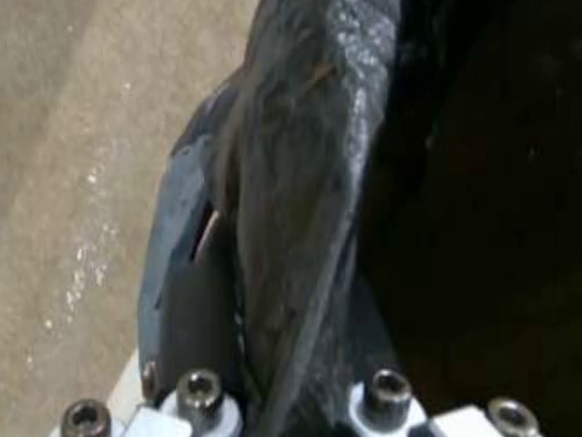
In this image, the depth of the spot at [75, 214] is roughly 62.7 cm.
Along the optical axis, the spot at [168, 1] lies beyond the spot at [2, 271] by 29.5 cm.
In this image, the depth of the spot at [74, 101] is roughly 69.9 cm.
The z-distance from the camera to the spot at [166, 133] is 73.1 cm.
